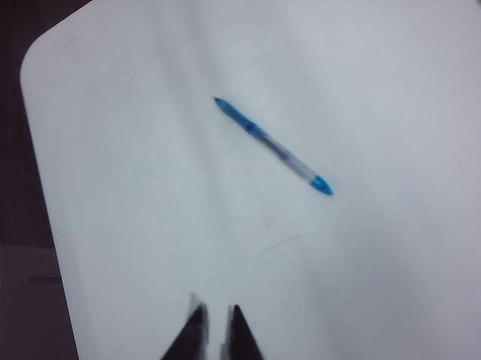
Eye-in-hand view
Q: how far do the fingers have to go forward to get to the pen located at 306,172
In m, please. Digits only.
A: 0.185
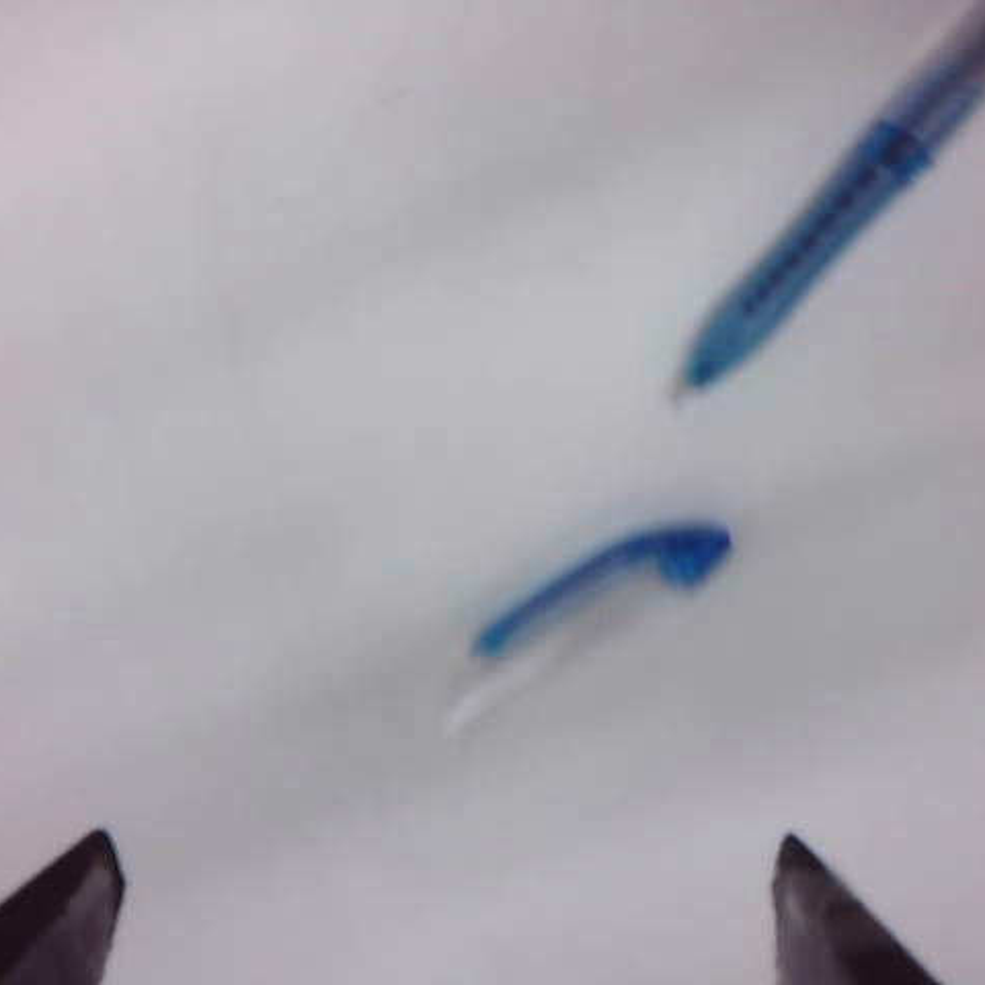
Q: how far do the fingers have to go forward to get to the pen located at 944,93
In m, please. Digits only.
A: 0.090
